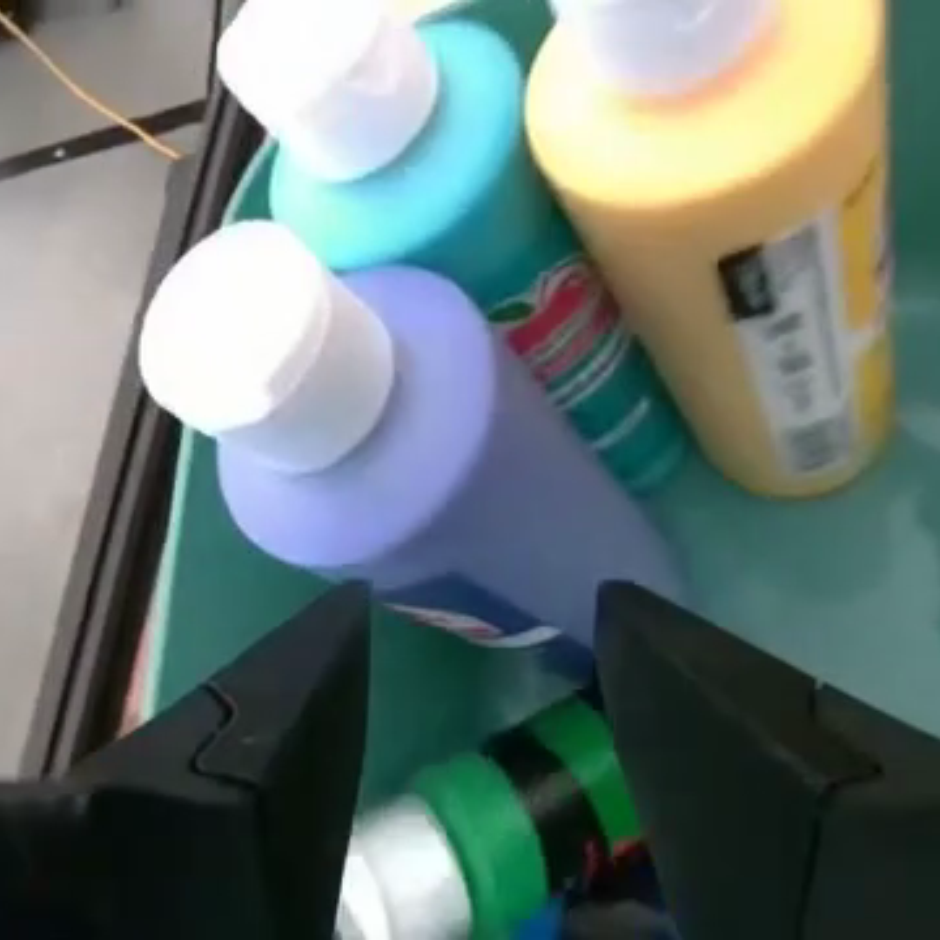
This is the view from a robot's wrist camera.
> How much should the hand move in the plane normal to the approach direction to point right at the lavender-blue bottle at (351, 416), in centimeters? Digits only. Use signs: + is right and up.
-1.8, 2.5
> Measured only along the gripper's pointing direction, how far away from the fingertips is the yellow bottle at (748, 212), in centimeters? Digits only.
2.8
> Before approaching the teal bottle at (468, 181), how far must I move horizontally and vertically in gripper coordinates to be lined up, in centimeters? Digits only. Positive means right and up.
-0.2, 5.4
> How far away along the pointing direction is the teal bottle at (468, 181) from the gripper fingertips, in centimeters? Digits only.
4.1
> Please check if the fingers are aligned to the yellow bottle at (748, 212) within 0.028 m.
no
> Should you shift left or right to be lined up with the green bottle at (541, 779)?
right
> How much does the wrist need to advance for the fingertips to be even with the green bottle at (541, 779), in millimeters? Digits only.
57
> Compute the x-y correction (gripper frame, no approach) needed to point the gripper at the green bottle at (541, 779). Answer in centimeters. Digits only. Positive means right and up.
1.9, -7.2
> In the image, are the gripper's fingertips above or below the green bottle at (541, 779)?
above
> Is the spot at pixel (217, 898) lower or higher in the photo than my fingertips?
lower
